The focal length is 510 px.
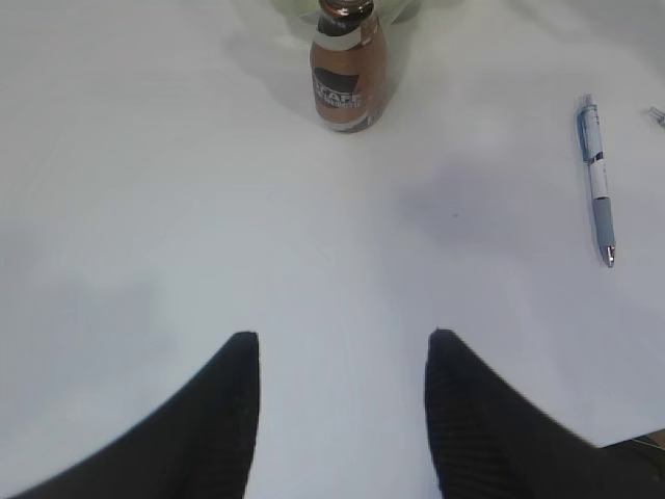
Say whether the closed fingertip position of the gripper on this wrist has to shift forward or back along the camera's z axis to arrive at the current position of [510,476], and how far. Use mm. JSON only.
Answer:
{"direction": "back", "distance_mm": 50}

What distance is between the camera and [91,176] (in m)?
0.437

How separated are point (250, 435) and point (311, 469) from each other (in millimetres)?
290

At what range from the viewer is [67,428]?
38.3cm

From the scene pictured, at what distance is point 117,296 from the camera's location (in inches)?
16.07

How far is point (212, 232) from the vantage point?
42.0 cm

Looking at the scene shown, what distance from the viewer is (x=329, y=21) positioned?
322 mm

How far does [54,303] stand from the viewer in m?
0.408

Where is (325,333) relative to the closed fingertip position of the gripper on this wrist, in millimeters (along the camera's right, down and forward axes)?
(-8, 46, 275)

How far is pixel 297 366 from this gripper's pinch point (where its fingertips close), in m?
0.279

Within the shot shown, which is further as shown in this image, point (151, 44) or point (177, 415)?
point (151, 44)

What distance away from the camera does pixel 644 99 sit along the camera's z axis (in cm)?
44.2

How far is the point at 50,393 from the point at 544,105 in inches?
18.18

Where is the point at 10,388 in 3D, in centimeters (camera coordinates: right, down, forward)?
(-24.5, 11.8, 39.2)

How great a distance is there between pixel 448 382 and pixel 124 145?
0.413 meters

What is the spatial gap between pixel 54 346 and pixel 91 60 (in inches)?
9.99

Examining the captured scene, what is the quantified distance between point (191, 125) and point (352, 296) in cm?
20.5

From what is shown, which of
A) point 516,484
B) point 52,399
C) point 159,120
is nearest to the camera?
point 516,484

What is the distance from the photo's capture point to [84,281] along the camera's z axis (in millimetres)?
413

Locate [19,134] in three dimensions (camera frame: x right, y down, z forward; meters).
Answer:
(-0.274, -0.086, 0.450)

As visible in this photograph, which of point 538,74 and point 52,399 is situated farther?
point 538,74

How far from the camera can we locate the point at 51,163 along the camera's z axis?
441 millimetres

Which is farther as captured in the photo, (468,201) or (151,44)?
(151,44)

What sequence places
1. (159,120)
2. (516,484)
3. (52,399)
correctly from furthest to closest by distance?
(159,120) > (52,399) > (516,484)

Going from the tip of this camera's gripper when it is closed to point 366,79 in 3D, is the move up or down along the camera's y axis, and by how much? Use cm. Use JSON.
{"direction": "up", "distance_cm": 14.2}

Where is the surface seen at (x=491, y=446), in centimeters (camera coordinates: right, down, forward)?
(2.4, 3.2, 7.8)

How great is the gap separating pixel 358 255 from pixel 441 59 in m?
0.194
